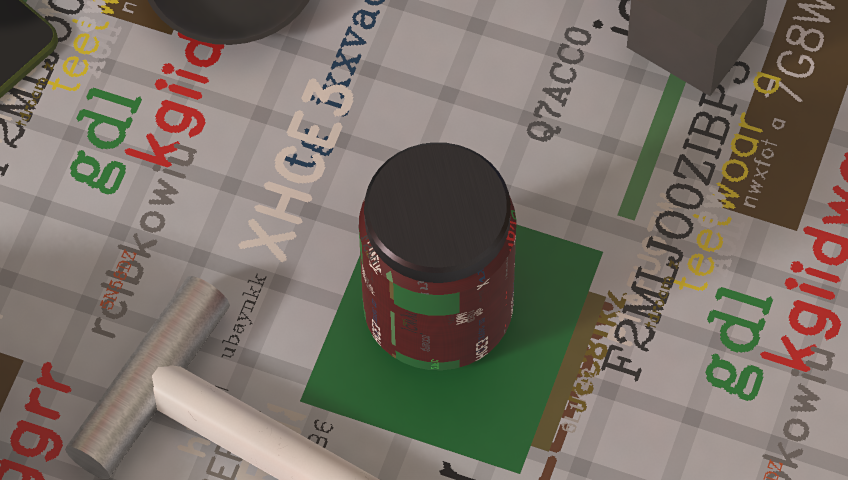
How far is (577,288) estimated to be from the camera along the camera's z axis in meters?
1.699

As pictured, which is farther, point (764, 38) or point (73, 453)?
point (764, 38)

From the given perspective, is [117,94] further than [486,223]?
Yes

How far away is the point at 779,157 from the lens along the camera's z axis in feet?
5.681

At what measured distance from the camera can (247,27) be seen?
1763 millimetres

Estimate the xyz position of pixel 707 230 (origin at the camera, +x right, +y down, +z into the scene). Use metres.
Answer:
(0.147, -0.005, 1.713)

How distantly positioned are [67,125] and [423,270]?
26.2 centimetres

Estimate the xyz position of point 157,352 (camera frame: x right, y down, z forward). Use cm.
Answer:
(-13.4, 5.7, 165.5)

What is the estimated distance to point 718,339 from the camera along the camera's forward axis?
1685mm

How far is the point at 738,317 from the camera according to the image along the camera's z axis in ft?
5.547

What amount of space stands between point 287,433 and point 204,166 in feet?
0.561

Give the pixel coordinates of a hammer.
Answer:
(193, 402)

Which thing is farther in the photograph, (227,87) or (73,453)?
(227,87)

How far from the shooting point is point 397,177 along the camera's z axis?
5.244 feet

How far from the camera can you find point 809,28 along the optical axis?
1.766 m

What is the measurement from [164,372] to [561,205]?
9.03 inches

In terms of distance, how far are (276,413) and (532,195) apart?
0.180 metres

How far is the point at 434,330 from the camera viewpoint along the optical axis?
1.629 m
